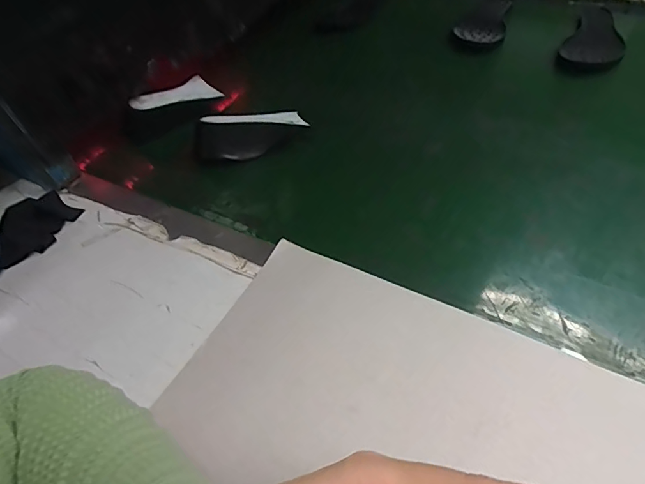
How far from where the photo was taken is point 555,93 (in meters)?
0.628

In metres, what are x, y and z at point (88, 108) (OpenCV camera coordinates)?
(-0.315, -0.180, 0.576)

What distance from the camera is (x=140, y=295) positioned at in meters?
0.424

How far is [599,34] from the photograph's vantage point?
708 millimetres

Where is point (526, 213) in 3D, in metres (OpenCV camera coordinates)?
(0.221, -0.031, 0.465)

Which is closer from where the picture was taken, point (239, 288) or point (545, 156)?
point (239, 288)

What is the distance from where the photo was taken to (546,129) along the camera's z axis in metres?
0.576

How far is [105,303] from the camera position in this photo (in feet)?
1.368

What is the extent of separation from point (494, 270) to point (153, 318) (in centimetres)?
33.2

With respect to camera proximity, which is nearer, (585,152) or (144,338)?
(144,338)

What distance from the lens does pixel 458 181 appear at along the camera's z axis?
0.507 meters

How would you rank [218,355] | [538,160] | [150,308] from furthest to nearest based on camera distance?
[538,160], [150,308], [218,355]

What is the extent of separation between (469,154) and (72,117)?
0.530m

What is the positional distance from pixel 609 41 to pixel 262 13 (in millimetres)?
574

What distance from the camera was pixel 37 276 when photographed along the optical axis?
17.68 inches

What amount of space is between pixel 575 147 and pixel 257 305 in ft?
1.470

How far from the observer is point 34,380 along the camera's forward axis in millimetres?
266

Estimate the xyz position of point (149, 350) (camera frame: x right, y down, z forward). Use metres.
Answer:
(-0.154, 0.096, 0.380)

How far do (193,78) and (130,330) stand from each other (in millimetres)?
447

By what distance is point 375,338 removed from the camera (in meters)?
0.359

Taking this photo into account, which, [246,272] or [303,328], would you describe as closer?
[303,328]

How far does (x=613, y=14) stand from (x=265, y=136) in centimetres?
67.3

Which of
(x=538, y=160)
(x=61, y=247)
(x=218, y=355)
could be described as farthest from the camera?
(x=538, y=160)
